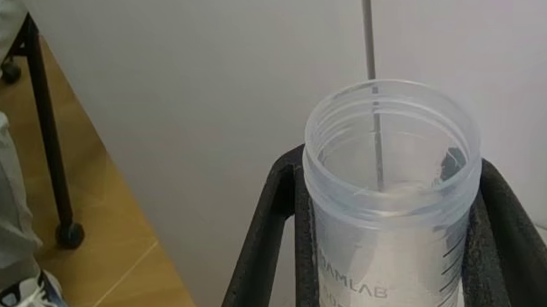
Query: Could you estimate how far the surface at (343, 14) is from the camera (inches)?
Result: Estimated at 13.7 inches.
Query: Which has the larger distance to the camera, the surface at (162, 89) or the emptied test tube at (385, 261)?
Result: I'd go with the surface at (162, 89).
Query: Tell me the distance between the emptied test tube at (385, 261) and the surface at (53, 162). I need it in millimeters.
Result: Somewhere around 1484 millimeters.
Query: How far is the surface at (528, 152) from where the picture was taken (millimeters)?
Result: About 321 millimeters from the camera.
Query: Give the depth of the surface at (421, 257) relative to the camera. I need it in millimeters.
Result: The surface at (421, 257) sits about 107 millimeters away.
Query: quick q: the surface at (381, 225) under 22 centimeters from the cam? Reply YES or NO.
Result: YES
